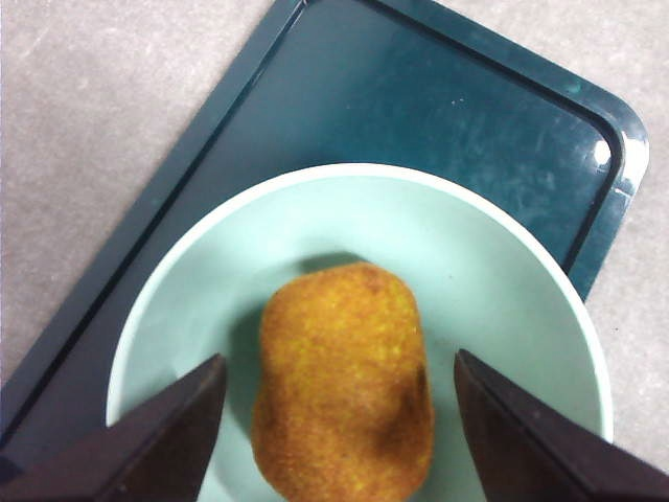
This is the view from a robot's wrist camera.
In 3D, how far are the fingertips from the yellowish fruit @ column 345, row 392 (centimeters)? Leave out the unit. 0.8
